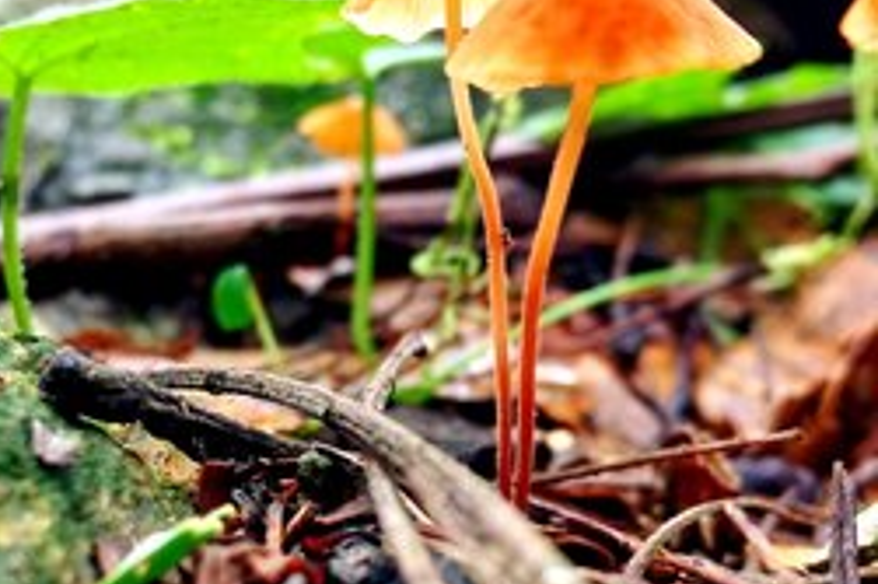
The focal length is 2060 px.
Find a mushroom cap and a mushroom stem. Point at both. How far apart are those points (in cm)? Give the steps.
Mushroom cap: at (599, 22), depth ≈ 13.8 cm
Mushroom stem: at (484, 201), depth ≈ 15.4 cm
Gap across the image ≈ 1.2 cm
Depth gap = 15.4 - 13.8 = 1.6 cm
Distance = √(gap across the image² + depth gap²) = √(1.2² + 1.6²) = 2.0 cm
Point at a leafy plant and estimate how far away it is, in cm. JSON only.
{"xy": [145, 64], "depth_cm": 17.6}
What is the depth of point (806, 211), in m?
0.260
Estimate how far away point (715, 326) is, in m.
0.242
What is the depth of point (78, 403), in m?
0.142
